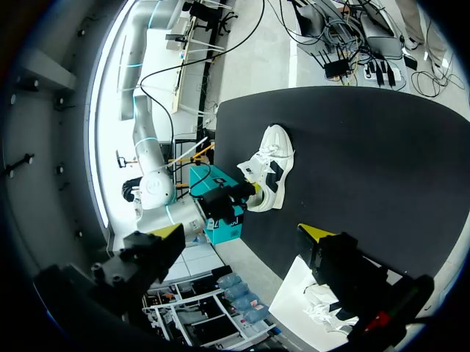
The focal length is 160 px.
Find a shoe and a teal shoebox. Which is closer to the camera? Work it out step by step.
Shoe: pixel (268, 168), depth ≈ 46.2 cm
Teal shoebox: pixel (219, 231), depth ≈ 67.9 cm
Compare the depths: 46.2 < 67.9
Closer: shoe
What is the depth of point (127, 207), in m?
2.863
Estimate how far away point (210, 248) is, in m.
3.210
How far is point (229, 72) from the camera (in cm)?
227.1
